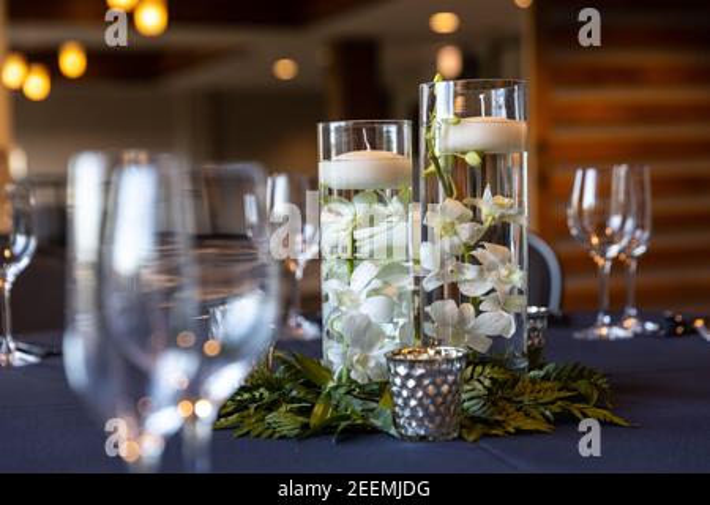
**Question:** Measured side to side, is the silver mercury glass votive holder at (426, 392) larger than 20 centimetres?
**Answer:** no

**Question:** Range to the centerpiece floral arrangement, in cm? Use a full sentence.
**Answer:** Relative to the camera, the centerpiece floral arrangement sits at a depth of 139 centimetres.

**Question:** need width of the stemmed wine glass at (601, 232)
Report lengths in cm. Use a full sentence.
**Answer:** To grasp the stemmed wine glass at (601, 232), the gripper must open about 7 centimetres.

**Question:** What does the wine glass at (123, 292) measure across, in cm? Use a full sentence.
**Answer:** The true width of the wine glass at (123, 292) is 7 centimetres.

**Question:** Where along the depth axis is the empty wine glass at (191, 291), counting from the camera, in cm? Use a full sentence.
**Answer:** Looking through the camera, the empty wine glass at (191, 291) is about 106 centimetres away.

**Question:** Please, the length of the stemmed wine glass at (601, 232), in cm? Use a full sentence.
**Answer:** Taking its longest dimension, the stemmed wine glass at (601, 232) measures about 19 centimetres.

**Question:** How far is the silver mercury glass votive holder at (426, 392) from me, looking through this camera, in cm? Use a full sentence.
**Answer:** In this image, the depth of the silver mercury glass votive holder at (426, 392) is roughly 132 centimetres.

